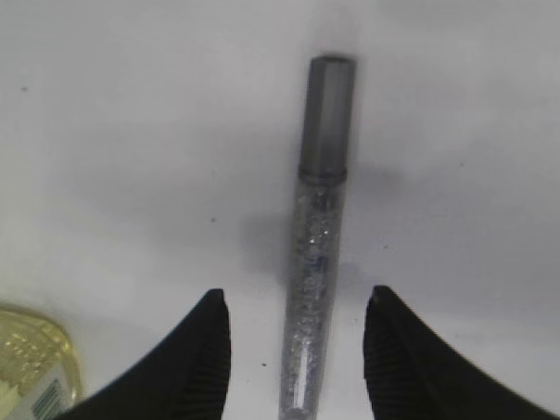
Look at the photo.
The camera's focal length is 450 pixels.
How far is the colored glue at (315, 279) laterally from where the fingertips are?
Right: 0.7cm
Camera distance of the colored glue?
13.7cm
